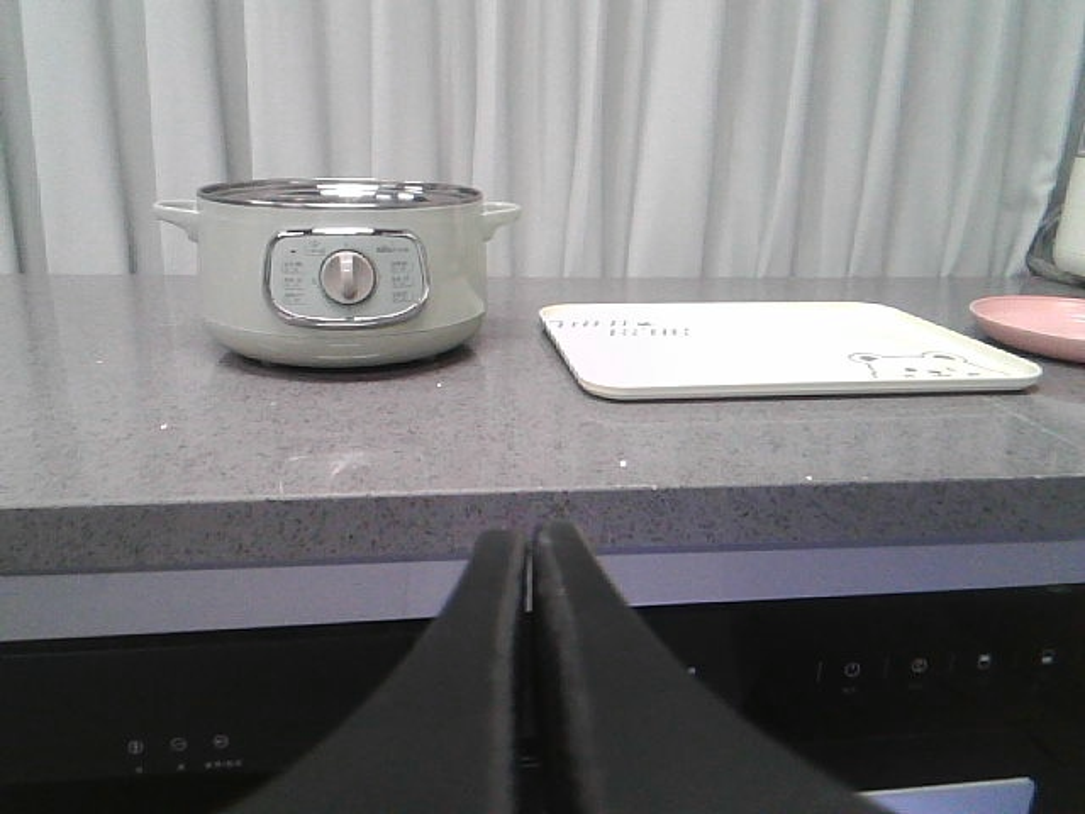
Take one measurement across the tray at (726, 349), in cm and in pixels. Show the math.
Actual size ≈ 38.5 cm
Edge pixels: (560, 352), (991, 346)
Size in the image = √((991 − 560)² + (352 − 346)²) = 431 px
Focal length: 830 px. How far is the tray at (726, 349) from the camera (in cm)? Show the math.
Distance = focal length × actual size / size in the image = 830 × 38.5 / 431 = 74.1 cm
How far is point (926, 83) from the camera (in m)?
1.09
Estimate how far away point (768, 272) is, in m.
1.13
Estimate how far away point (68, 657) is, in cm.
48.0
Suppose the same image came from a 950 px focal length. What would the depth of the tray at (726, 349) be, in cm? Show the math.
Distance = focal length × actual size / size in the image = 950 × 38.5 / 431 = 84.9 cm
